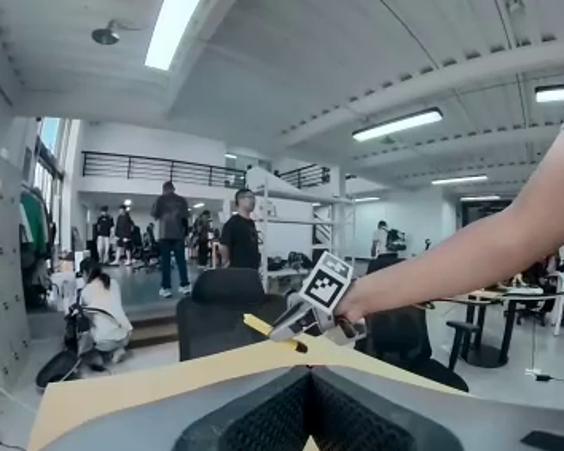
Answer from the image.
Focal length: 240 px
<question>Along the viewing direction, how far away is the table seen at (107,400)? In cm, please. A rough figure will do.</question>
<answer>51 centimetres.</answer>
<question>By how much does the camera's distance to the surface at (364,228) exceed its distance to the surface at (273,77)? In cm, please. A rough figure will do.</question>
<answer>286 centimetres.</answer>
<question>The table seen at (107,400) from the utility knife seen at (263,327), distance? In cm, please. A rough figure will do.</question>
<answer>54 centimetres.</answer>
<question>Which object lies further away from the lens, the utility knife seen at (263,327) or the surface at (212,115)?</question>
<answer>The surface at (212,115).</answer>
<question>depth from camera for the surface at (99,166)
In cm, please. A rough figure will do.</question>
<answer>641 centimetres.</answer>
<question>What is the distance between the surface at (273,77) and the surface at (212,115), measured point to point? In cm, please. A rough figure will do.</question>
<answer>127 centimetres.</answer>
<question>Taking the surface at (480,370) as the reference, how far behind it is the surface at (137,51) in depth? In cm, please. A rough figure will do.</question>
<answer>34 centimetres.</answer>
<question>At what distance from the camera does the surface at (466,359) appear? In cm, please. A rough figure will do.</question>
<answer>177 centimetres.</answer>
